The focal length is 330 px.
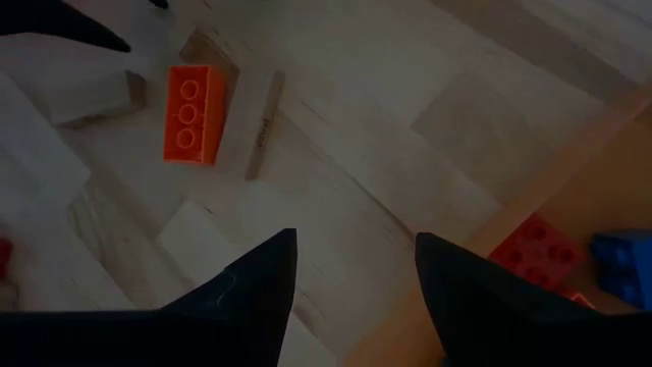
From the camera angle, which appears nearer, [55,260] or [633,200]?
[633,200]

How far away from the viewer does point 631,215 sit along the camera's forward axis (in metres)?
0.174

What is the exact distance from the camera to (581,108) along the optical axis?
181mm

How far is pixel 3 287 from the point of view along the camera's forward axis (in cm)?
27.2

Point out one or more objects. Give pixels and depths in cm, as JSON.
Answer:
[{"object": "red brick", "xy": [535, 250], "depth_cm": 16.4}]

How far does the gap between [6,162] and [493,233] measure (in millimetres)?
387

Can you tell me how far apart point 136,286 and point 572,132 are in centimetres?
30.7

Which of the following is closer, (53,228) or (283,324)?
(283,324)

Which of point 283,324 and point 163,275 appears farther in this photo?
point 163,275

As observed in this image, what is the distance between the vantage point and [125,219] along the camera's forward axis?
25.2 centimetres

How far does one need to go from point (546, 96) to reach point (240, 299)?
0.199m

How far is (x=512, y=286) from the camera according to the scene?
0.067 meters

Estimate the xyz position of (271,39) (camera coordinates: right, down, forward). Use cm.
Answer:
(-3.9, -10.0, 22.6)

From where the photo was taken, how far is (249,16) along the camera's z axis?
231 millimetres

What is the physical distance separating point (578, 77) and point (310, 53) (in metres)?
0.158

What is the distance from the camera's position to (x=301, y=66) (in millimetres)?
221

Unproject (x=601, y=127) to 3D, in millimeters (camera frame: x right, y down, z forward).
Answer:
(148, -31, 178)

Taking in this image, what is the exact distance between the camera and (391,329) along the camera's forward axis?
20.2 cm
